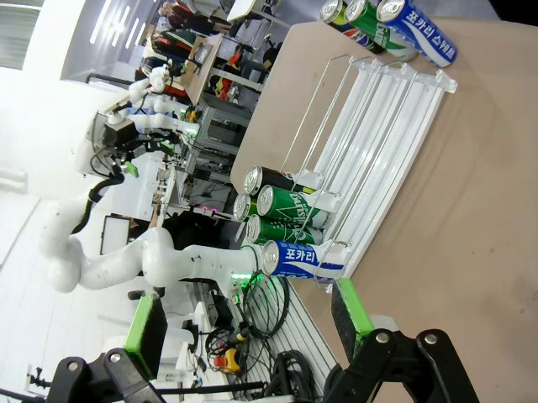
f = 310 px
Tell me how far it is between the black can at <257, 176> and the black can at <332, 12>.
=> ~12.7 inches
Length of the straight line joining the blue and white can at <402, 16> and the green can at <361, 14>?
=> ~3.2 inches
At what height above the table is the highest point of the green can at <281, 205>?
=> ~5.6 inches
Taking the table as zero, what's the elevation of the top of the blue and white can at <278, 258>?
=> ~5.6 inches
